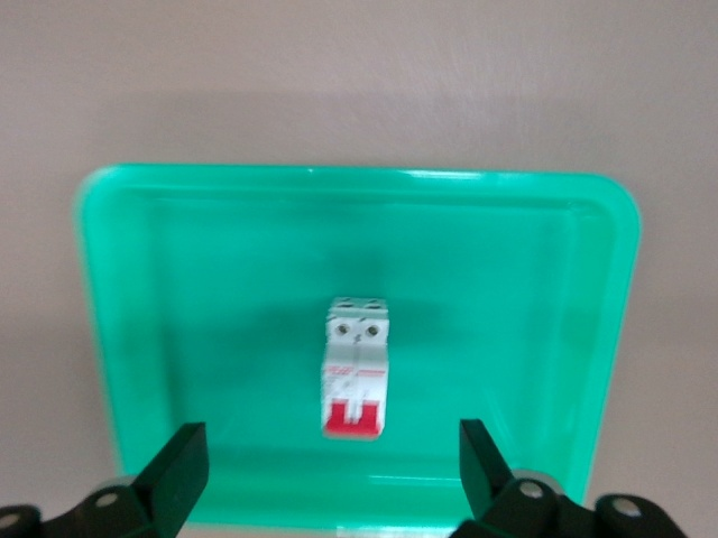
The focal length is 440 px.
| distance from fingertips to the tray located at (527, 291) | 18.6cm. |
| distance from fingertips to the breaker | 8.4cm. |
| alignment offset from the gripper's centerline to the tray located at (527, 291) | Right 12.5cm, up 3.0cm. |
